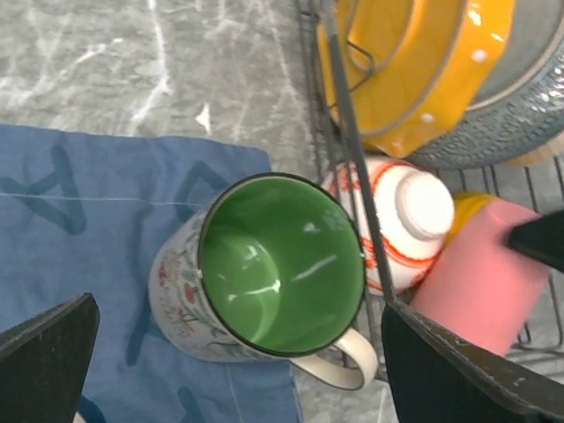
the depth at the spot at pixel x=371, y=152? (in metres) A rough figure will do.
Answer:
The distance between the lens and the spot at pixel x=371, y=152 is 0.41 m.
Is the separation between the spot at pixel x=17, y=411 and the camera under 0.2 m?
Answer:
Yes.
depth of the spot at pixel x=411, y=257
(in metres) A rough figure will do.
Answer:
The camera depth at the spot at pixel x=411, y=257 is 0.37 m.
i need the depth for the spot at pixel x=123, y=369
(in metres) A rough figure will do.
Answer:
The camera depth at the spot at pixel x=123, y=369 is 0.31 m.
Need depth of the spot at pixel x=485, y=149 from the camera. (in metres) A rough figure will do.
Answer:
The spot at pixel x=485, y=149 appears at a camera distance of 0.38 m.
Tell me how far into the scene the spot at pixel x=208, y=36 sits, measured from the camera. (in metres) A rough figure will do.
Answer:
The photo places the spot at pixel x=208, y=36 at a depth of 0.42 m.
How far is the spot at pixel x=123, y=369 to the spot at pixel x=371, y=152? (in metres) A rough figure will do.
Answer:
The vector from the spot at pixel x=123, y=369 to the spot at pixel x=371, y=152 has a length of 0.24 m.
